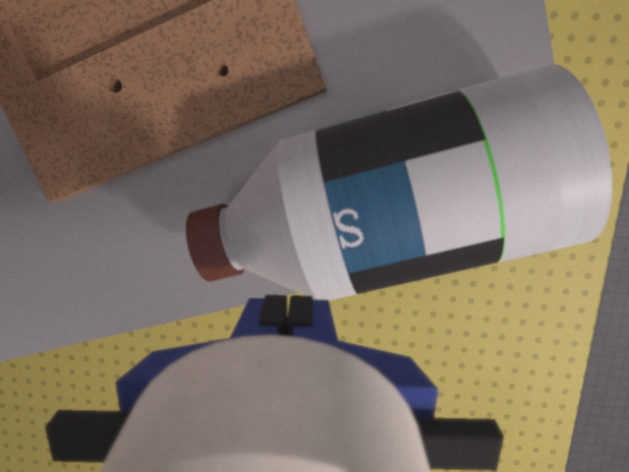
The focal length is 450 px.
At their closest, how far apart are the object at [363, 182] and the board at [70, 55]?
0.020m
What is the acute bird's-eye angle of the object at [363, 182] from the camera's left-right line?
15 degrees
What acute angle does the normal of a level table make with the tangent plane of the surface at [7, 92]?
90 degrees
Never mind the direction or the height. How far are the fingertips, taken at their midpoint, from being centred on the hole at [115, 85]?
0.117m
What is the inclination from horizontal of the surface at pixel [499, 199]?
6 degrees
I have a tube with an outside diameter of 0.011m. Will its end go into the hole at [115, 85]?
No
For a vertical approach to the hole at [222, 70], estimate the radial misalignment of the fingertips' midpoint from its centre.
0.092m
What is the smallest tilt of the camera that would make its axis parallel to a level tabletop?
77 degrees
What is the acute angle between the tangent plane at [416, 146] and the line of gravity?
55 degrees
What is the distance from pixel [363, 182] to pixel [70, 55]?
0.154m
